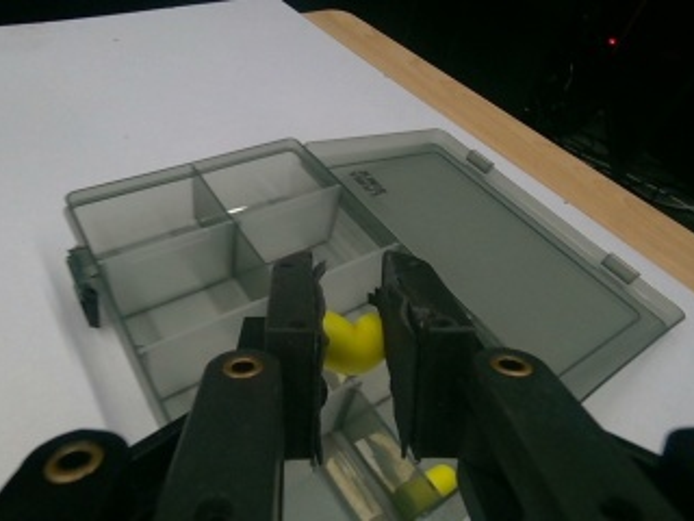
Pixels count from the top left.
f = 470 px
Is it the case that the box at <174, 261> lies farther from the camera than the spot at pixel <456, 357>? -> Yes.
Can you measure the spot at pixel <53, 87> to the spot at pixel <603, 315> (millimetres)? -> 405
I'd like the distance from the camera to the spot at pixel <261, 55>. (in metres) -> 0.433
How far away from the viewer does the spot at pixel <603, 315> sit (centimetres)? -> 27.5
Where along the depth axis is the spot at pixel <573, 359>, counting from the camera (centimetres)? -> 24.9
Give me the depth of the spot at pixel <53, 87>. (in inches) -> 13.3
